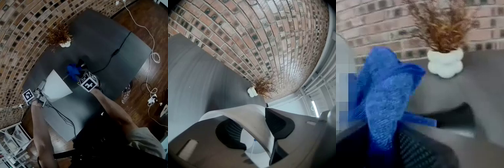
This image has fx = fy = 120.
(1) How far into the scene is the plant at (x=443, y=32), counting from the camera in inches? No need to be exact. Tell me briefly.
Solution: 11 in, roughly.
(2) What's the camera depth reading for the surface at (x=458, y=94) in inches? No need to be exact. Tell me briefly.
Solution: Maybe 12 in.
(3) Of the two, the cloth at (x=383, y=92) and the surface at (x=450, y=25), which one is farther back? Tell me briefly.
Solution: The surface at (x=450, y=25).
(4) Tell me whether the surface at (x=415, y=162) is closer to the camera than the surface at (x=397, y=100). Write 1 for yes and 0 for no.
Solution: 1
